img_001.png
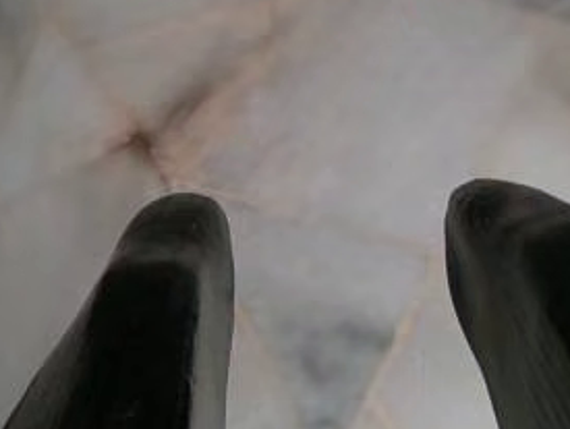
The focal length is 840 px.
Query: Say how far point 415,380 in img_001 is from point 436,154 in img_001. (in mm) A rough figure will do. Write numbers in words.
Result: one hundred eighty-four millimetres
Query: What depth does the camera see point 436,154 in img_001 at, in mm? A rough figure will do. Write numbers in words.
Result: seven hundred eight millimetres
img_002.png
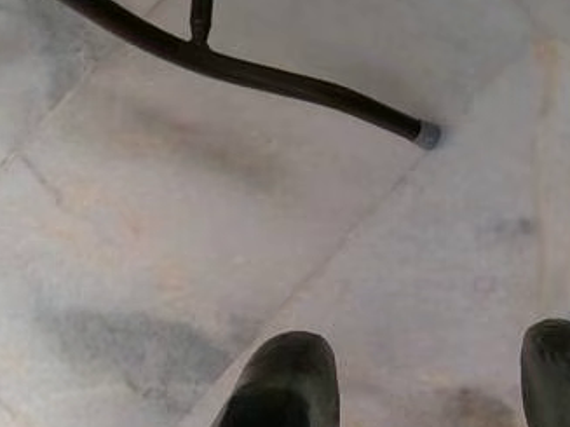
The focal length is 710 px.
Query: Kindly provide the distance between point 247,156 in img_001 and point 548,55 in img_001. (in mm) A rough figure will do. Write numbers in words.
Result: two hundred seventy-seven millimetres
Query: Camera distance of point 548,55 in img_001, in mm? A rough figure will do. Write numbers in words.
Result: seven hundred twenty-six millimetres
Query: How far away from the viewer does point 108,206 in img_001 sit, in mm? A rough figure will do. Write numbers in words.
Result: seven hundred seven millimetres
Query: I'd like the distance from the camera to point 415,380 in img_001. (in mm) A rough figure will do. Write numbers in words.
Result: six hundred seventy-nine millimetres
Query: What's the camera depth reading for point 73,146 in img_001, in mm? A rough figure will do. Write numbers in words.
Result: seven hundred nineteen millimetres
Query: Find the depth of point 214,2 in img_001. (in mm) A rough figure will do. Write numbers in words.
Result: seven hundred forty millimetres
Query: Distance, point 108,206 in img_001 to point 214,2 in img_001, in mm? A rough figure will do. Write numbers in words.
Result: two hundred five millimetres
